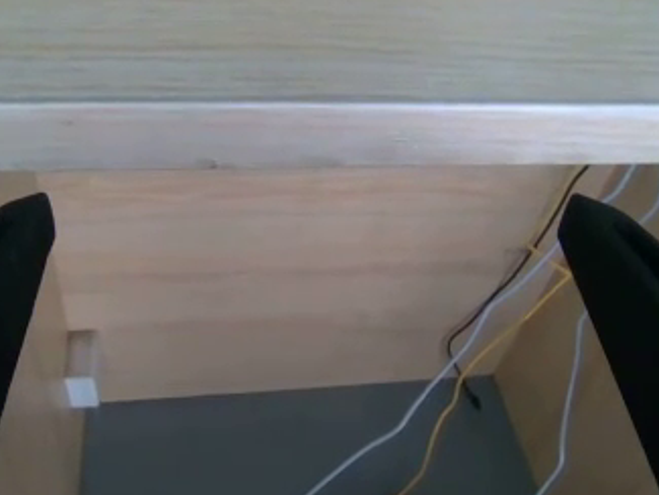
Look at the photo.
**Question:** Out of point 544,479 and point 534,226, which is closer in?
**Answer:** point 534,226

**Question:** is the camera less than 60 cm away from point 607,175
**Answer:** no

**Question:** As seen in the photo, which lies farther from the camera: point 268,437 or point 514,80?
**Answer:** point 268,437

